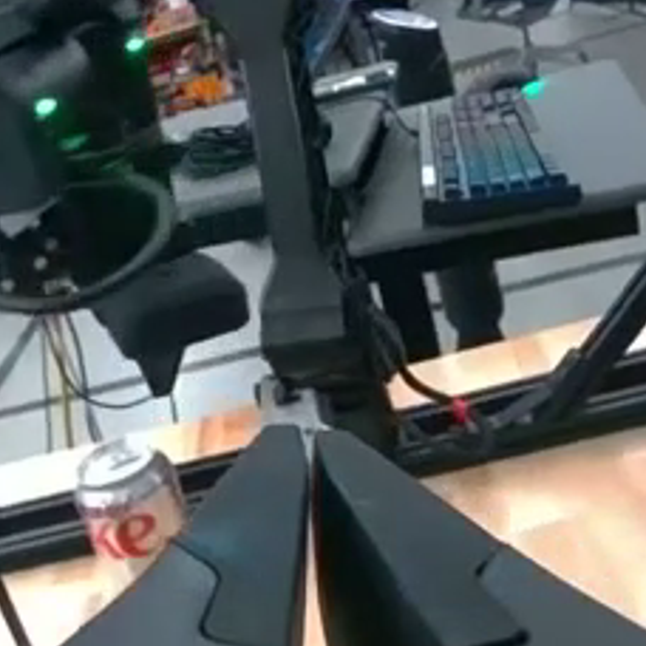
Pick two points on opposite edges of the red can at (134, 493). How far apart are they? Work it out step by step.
Real size ≈ 6.9 cm
Endpoints: (91, 537), (169, 459)
Size in the image = sqrt((169 - 91)^2 + (537 - 459)^2) = 110 px
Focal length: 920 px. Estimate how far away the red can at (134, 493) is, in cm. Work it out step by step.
Depth = focal length * real size / size in the image = 920 * 6.9 / 110 = 57.7 cm
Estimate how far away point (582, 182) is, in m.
0.93
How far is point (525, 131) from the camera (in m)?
1.09
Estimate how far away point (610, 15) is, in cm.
497.1
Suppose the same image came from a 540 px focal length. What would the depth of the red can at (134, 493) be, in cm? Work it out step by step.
Depth = focal length * real size / size in the image = 540 * 6.9 / 110 = 33.9 cm
